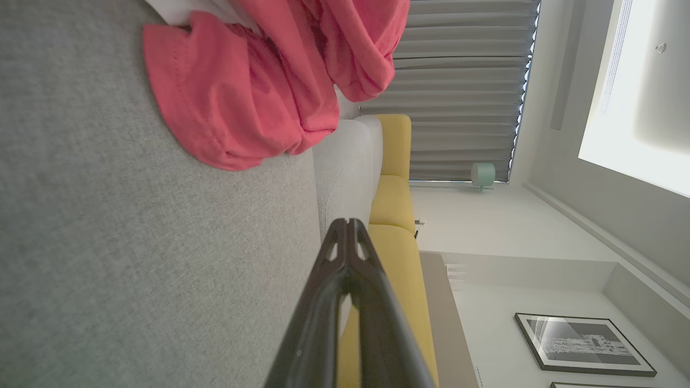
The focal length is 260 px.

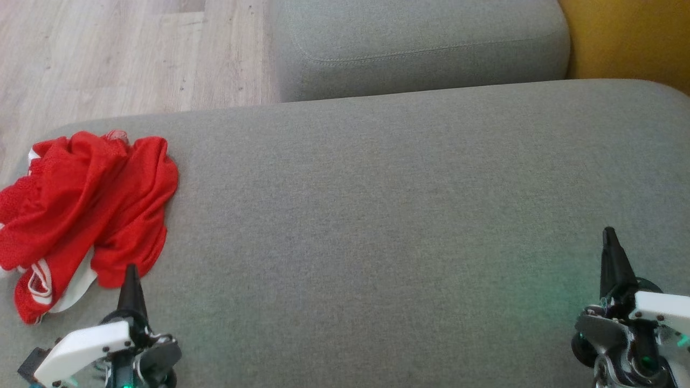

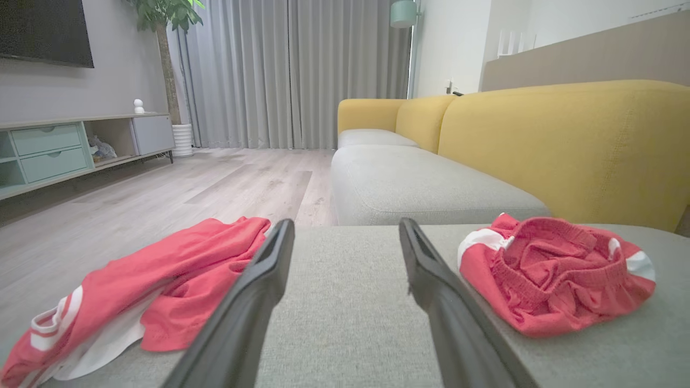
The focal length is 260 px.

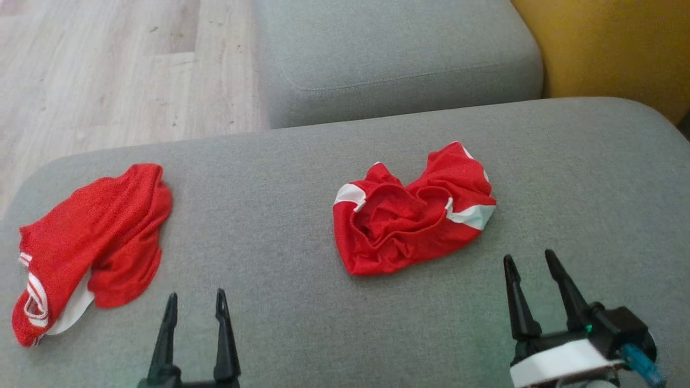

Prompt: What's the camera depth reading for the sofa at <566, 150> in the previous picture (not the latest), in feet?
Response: 2.4 feet

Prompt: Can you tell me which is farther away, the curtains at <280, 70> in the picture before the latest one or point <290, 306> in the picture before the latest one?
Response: the curtains at <280, 70> in the picture before the latest one

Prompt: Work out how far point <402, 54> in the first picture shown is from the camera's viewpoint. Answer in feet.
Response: 10.4 feet

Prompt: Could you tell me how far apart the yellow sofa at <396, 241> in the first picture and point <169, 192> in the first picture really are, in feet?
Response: 5.0 feet

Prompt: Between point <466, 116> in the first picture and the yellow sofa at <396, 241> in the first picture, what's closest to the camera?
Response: the yellow sofa at <396, 241> in the first picture

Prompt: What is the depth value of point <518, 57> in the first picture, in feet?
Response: 9.9 feet

